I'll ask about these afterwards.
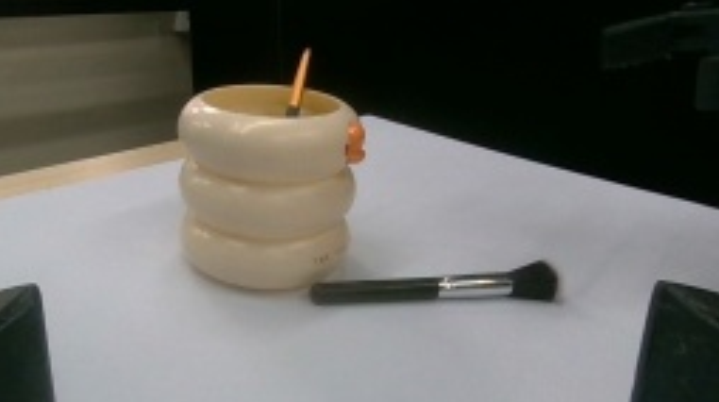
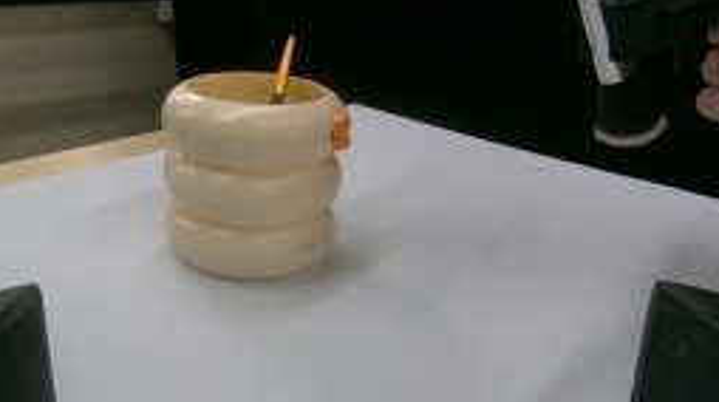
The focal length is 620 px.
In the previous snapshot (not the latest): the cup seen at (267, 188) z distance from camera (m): 0.322
